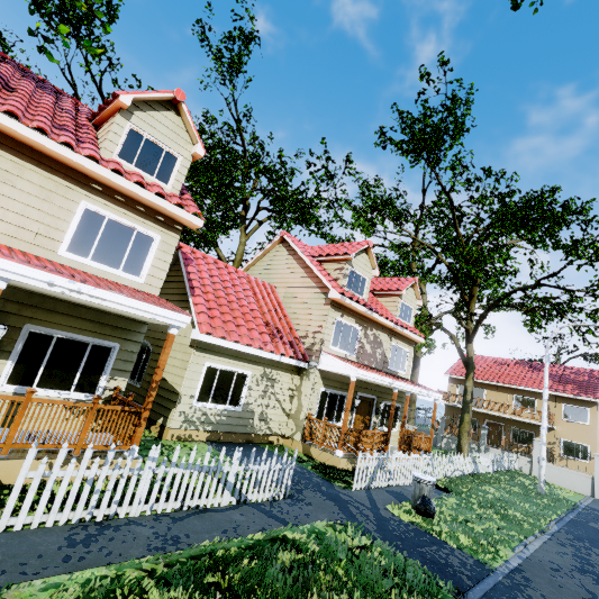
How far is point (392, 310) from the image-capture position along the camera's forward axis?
19.4 meters

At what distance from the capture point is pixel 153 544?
575 cm

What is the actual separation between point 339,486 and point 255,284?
8.92m

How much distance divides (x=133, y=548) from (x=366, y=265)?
45.7ft

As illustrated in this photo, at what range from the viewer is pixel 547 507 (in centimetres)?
1478

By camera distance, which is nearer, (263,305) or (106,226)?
(106,226)

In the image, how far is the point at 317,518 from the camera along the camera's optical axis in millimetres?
8152

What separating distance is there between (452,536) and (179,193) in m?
11.3

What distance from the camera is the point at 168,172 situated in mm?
10161

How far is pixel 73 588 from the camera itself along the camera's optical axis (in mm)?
4513

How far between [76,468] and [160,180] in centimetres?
702

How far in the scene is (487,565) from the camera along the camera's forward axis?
25.9ft

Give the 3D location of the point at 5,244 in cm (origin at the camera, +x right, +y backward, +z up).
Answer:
(-607, -779, 117)

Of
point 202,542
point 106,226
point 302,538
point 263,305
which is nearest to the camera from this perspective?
point 202,542

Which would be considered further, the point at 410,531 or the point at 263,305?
the point at 263,305

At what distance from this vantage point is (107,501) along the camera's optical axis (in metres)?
6.17

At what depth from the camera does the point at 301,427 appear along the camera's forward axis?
1438 centimetres

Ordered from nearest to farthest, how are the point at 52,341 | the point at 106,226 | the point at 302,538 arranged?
the point at 302,538 → the point at 52,341 → the point at 106,226

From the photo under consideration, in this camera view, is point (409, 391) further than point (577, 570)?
Yes

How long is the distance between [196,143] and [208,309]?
540cm

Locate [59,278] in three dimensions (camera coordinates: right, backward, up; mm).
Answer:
(-4294, -6741, 411)

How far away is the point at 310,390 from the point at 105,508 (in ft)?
30.2

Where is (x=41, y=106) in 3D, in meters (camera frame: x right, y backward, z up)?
(-6.18, -8.75, 4.67)
